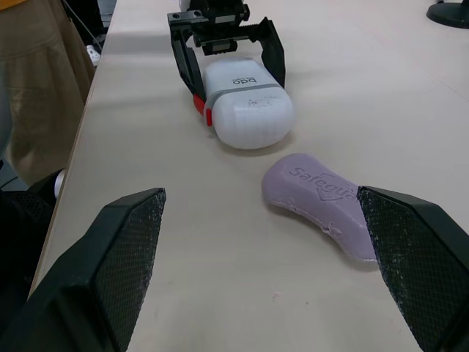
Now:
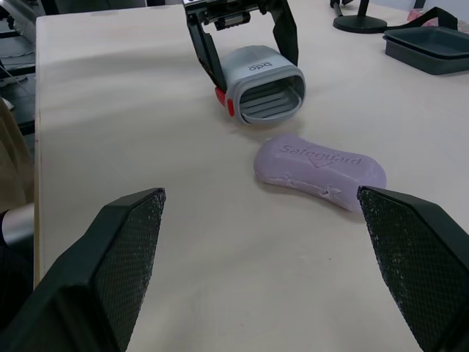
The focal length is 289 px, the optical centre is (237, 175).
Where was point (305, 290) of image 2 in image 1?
[259, 334]
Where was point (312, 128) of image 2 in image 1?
[347, 146]
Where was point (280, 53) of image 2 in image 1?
moved
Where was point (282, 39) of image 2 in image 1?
moved
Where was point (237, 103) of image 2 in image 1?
moved
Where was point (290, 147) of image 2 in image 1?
[302, 171]
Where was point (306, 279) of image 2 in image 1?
[266, 323]
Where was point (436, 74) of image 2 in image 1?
out of view
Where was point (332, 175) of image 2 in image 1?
[336, 213]
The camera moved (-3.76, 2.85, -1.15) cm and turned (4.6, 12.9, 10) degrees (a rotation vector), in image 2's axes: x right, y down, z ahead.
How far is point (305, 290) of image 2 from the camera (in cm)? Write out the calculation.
Match in image 1: (259, 334)
Lens distortion: small
Without the rotation = (259, 334) rotated by (-4.6, -12.9, -10) degrees = (224, 364)
Disparity in x = 224 − 305 = -81 px
Pixels from centre = 224 − 237 = -13 px
Depth = (focal length × move right − pixels from centre × move ahead) / disparity = (289 × (-3.76) − (-13) × (-1.15)) / (-81) = (-1086.64 − 14.95) / (-81) = -1101.59 / (-81) = 13.6 cm
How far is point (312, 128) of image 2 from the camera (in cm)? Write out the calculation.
Match in image 1: (347, 146)
Lens distortion: small
Without the rotation = (347, 146) rotated by (-4.6, -12.9, -10) degrees = (273, 158)
Disparity in x = 273 − 312 = -39 px
Pixels from centre = 273 − 237 = 36 px
Depth = (focal length × move right − pixels from centre × move ahead) / disparity = (289 × (-3.76) − 36 × (-1.15)) / (-39) = (-1086.64 − (-41.4)) / (-39) = -1045.24 / (-39) = 26.8 cm
